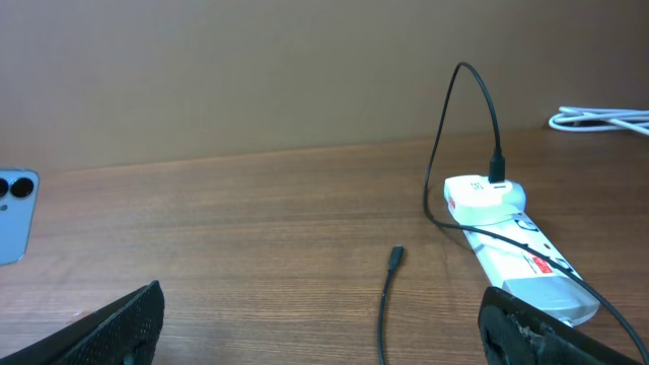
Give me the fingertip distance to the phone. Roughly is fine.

~24 cm.

